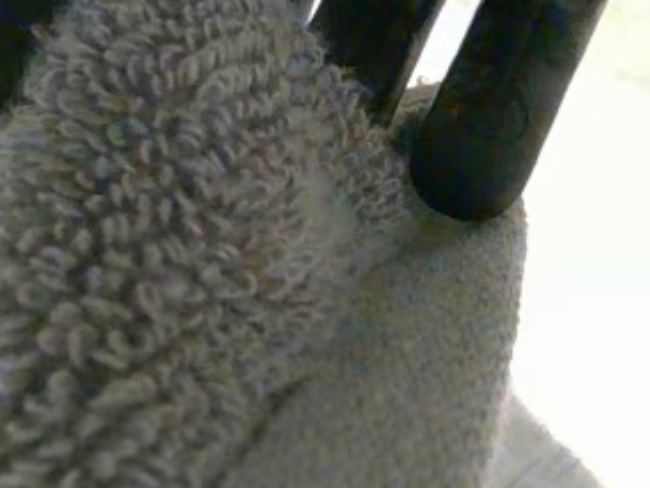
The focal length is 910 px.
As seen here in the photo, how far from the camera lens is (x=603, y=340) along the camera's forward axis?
0.385 metres

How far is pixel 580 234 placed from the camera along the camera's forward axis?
1.434 feet

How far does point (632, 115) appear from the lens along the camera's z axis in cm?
55.1

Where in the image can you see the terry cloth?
(111,454)

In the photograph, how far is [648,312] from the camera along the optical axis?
0.405 m
